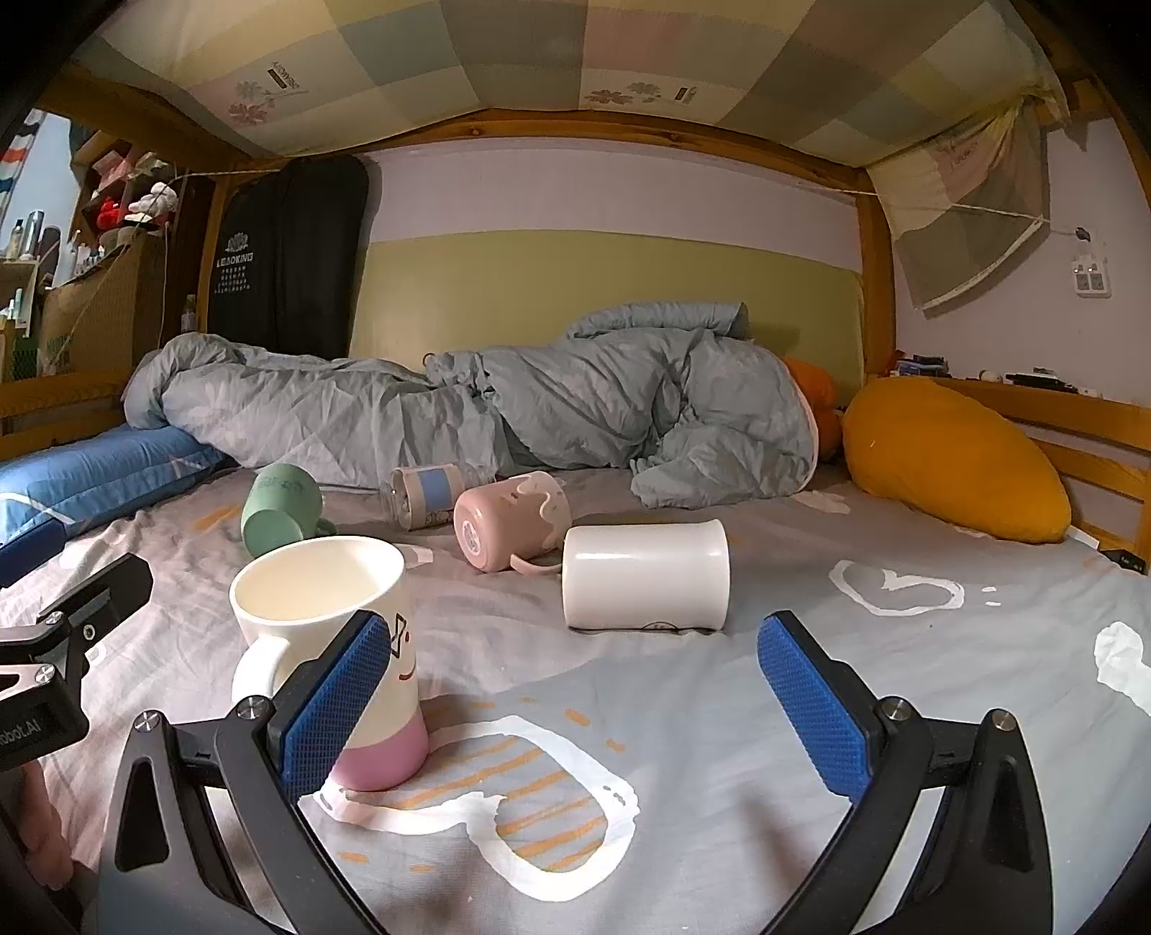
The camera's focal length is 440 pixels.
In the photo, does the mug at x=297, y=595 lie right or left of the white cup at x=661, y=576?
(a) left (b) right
a

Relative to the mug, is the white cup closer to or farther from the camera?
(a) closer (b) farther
b

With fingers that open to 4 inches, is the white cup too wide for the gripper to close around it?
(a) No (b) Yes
a

